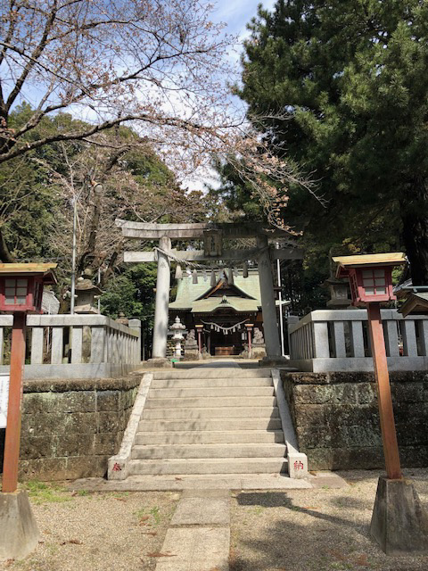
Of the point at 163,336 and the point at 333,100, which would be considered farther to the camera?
the point at 163,336

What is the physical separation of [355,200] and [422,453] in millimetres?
4779

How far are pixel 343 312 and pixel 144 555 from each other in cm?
450

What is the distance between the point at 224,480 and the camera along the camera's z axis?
5.19m

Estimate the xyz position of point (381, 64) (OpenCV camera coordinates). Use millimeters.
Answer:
(3118, -4116, 7535)

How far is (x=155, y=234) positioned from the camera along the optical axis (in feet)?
37.6

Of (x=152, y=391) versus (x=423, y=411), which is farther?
(x=152, y=391)

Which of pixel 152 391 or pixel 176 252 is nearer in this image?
pixel 152 391

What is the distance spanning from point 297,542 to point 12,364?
299 centimetres

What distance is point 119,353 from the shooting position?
7.70 m

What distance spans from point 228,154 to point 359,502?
17.4ft

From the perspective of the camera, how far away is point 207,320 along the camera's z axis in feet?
81.0

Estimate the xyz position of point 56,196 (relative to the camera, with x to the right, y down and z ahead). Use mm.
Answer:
(-8040, -4533, 20641)

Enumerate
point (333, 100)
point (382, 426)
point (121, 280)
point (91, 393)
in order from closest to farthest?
point (382, 426), point (91, 393), point (333, 100), point (121, 280)

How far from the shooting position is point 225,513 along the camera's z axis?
406cm

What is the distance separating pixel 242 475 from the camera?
213 inches

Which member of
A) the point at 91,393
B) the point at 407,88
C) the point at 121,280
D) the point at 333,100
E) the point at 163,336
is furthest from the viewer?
the point at 121,280

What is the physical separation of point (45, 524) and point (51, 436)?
5.82 feet

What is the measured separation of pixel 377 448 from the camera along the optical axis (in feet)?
18.7

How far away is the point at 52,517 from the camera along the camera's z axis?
415 centimetres

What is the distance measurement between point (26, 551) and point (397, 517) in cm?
304

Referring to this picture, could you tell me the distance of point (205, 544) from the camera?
11.1 ft

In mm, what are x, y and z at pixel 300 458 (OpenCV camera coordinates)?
(1142, 2290, 5363)
